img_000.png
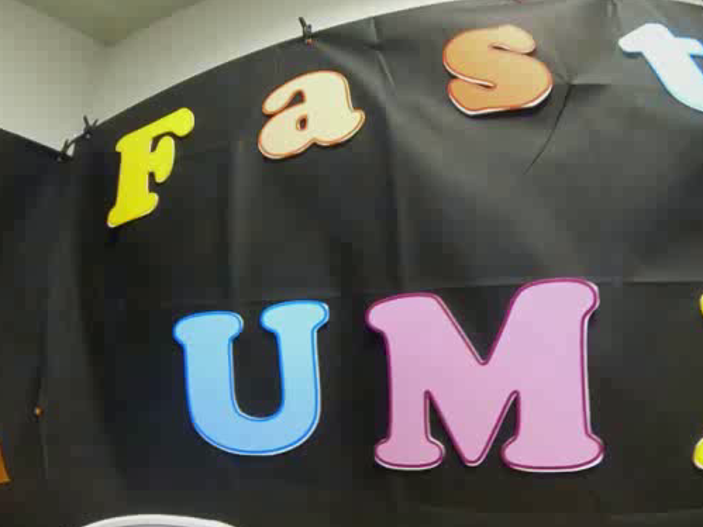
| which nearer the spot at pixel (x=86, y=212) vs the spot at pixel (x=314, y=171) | spot at pixel (x=314, y=171) |
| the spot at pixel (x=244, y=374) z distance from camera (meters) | 0.705 |
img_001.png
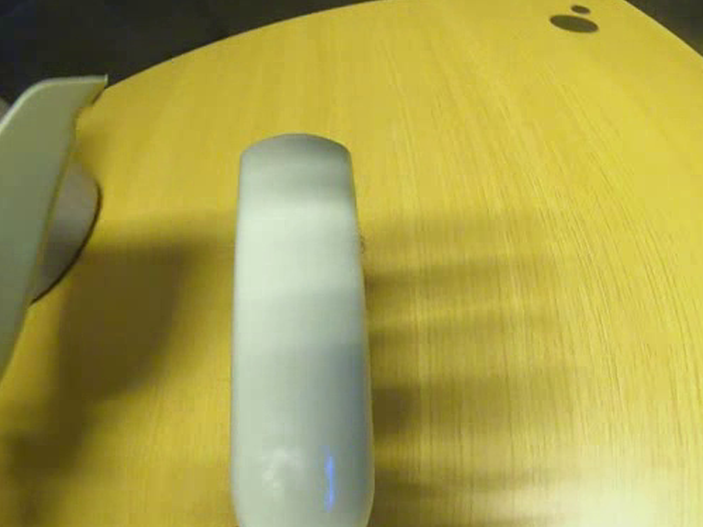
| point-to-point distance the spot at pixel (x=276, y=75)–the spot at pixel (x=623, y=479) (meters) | 0.509 |
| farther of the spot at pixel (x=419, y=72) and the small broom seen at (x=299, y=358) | spot at pixel (x=419, y=72) |
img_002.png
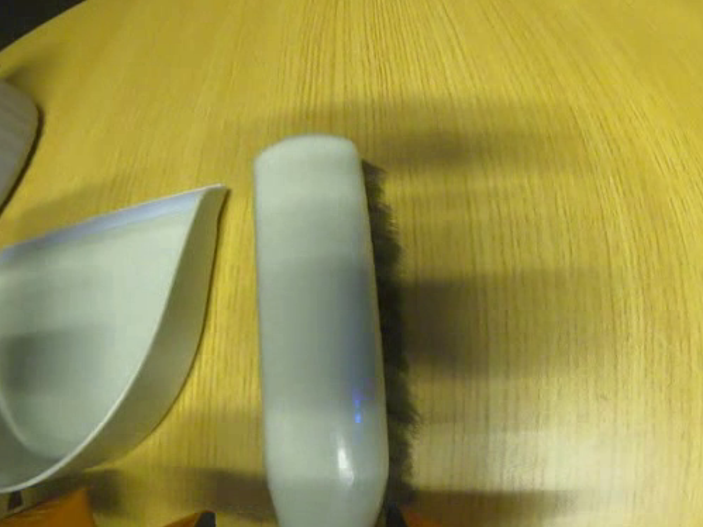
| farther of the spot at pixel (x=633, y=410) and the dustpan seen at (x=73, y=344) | dustpan seen at (x=73, y=344) |
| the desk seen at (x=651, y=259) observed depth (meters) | 0.147 |
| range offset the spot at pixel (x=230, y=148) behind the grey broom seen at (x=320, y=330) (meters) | 0.076 |
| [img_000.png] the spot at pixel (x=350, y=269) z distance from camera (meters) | 0.679 |
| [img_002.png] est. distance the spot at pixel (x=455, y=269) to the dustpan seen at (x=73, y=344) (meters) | 0.172 |
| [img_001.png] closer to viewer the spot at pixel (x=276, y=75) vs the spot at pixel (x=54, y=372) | spot at pixel (x=54, y=372) |
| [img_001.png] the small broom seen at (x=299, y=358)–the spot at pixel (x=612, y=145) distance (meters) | 0.347 |
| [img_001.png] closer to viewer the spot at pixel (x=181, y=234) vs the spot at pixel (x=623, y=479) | spot at pixel (x=623, y=479) |
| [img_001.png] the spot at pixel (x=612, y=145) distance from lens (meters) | 0.317 |
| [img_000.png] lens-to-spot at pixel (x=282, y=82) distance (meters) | 0.824 |
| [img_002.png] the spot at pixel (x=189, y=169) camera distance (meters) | 0.198 |
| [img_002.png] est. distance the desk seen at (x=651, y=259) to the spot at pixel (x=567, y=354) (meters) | 0.057 |
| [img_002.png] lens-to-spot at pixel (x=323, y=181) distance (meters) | 0.138 |
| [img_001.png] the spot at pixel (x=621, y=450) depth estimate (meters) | 0.205 |
